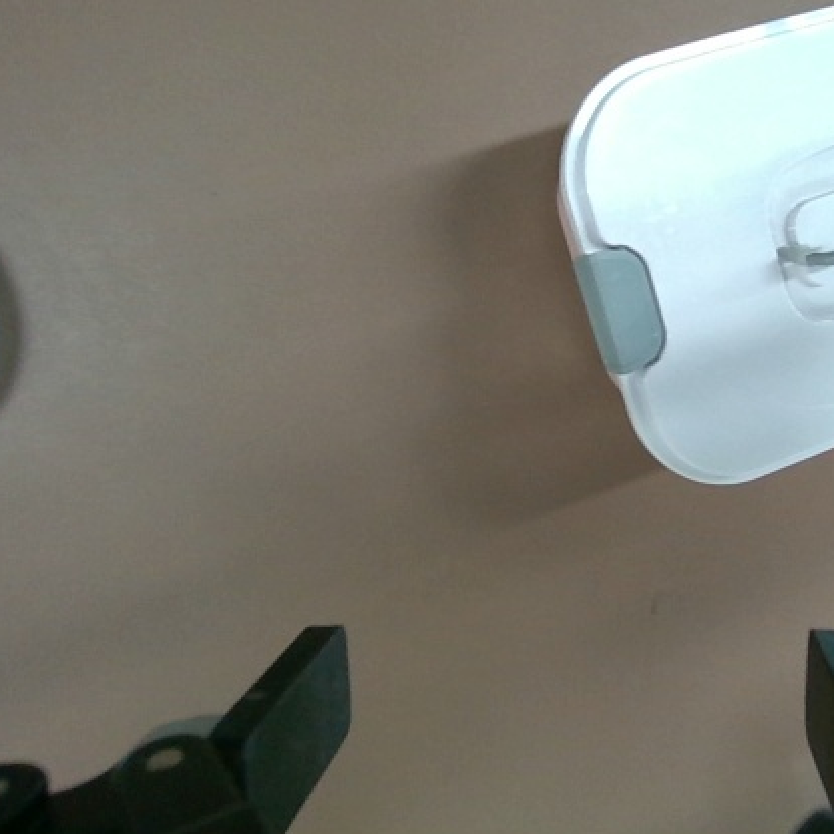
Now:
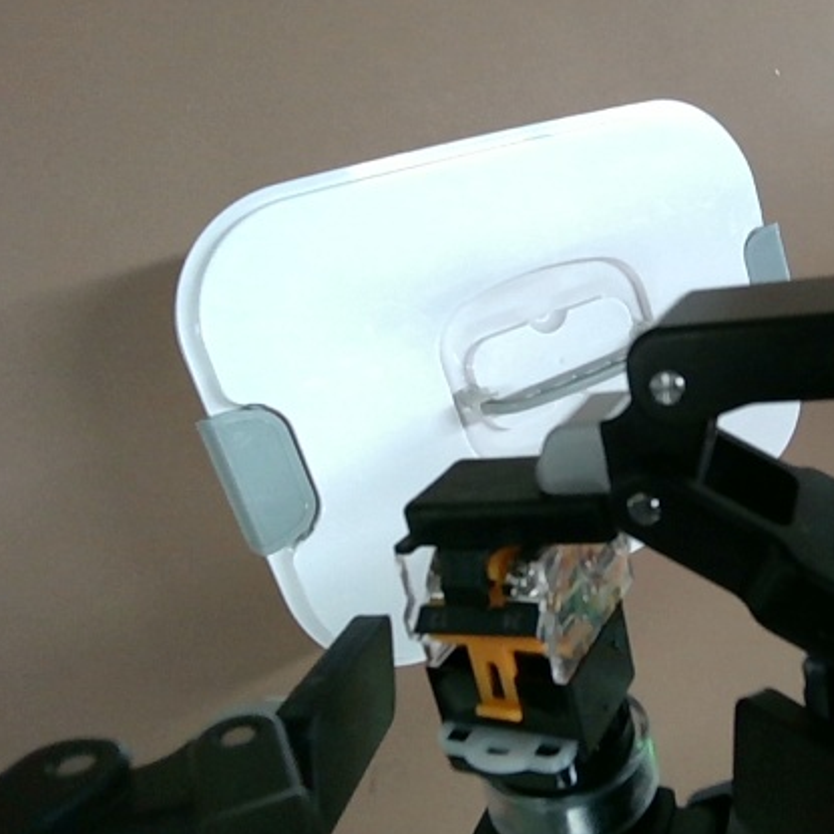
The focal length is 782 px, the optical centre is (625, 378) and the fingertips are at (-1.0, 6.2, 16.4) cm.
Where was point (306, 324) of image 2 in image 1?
[663, 180]
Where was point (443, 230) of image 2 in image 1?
[776, 99]
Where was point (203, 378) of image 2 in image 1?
[582, 223]
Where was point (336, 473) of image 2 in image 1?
[680, 310]
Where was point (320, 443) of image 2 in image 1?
[668, 283]
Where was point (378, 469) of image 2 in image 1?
[713, 309]
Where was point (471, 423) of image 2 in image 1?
[789, 277]
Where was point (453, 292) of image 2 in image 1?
[781, 158]
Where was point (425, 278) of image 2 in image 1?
[759, 143]
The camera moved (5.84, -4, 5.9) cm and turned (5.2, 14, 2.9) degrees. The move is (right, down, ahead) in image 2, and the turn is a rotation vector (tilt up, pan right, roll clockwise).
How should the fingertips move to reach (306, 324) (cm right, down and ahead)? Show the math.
Same point in image 1: (663, 180)
Lens distortion: small
Without the rotation = (663, 180) rotated by (-5.2, -14, -2.9) degrees = (463, 254)
Shift in x = 463 - 306 = 157 px
Pixels from centre = 463 - 625 = -162 px
Depth = (focal length * move right - pixels from centre * move ahead) / shift = (782 * 5.84 - (-162) * 5.9) / 157 = (4566.88 - (-955.8)) / 157 = 5522.68 / 157 = 35.2 cm
Right of the camera = (x - centre x) * depth / focal length = (306 - 625) * 35.2 / 782 = -14.4 cm
Down from the camera = (y - centre y) * depth / focal length = (324 - 378) * 35.2 / 782 = -2.4 cm
From the fingertips = (right, down, depth) - fingertips = (-14.4, -2.4, 35.2) - (-1.0, 6.2, 16.4) = (-13.4, -8.6, 18.8) cm
Would the fingertips close on that exact spot? no
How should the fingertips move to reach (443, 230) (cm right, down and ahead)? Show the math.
Same point in image 1: (776, 99)
Lens distortion: small
Without the rotation = (776, 99) rotated by (-5.2, -14, -2.9) degrees = (570, 178)
Shift in x = 570 - 443 = 127 px
Pixels from centre = 570 - 625 = -55 px
Depth = (focal length * move right - pixels from centre * move ahead) / shift = (782 * 5.84 - (-55) * 5.9) / 127 = (4566.88 - (-324.5)) / 127 = 4891.38 / 127 = 38.5 cm
Right of the camera = (x - centre x) * depth / focal length = (443 - 625) * 38.5 / 782 = -9.0 cm
Down from the camera = (y - centre y) * depth / focal length = (230 - 378) * 38.5 / 782 = -7.3 cm
From the fingertips = (right, down, depth) - fingertips = (-9.0, -7.3, 38.5) - (-1.0, 6.2, 16.4) = (-8.0, -13.5, 22.1) cm
Would the fingertips close on that exact spot? no
